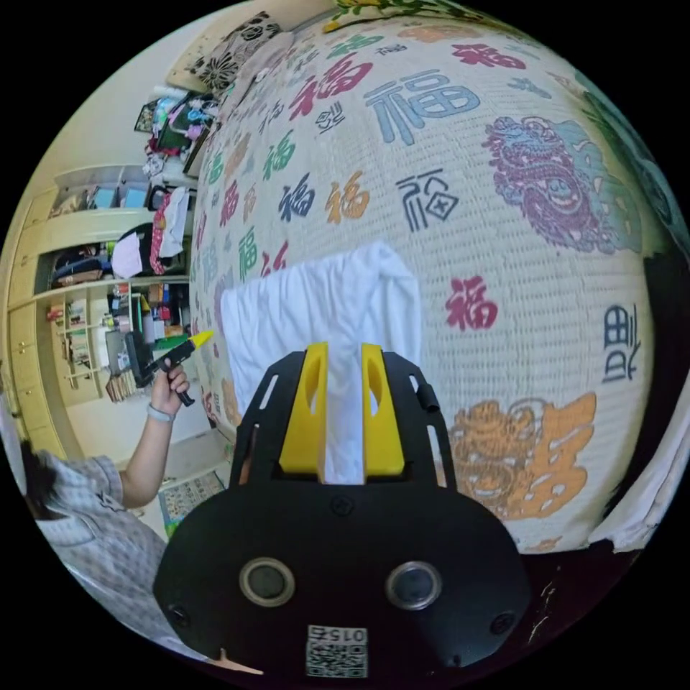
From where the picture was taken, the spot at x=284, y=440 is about seven centimetres away.
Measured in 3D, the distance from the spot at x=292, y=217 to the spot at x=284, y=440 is twenty-seven centimetres.
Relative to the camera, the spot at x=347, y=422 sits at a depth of twenty-two centimetres.
